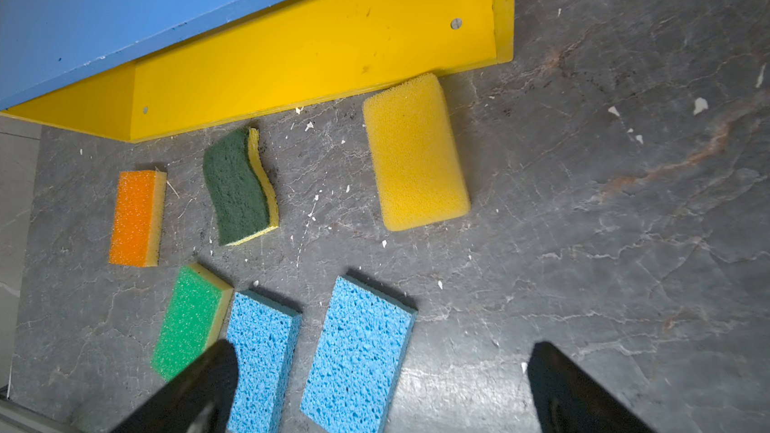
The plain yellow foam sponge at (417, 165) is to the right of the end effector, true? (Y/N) Y
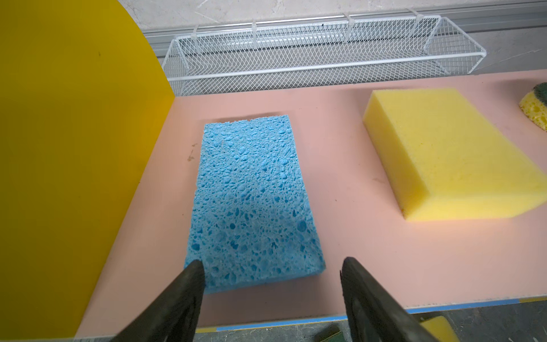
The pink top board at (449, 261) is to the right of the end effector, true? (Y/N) Y
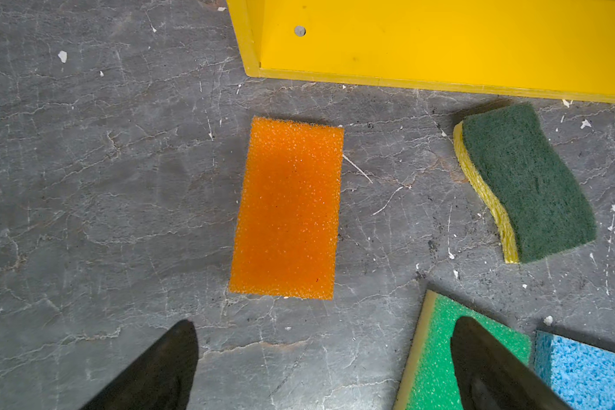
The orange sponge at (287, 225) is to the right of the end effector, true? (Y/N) N
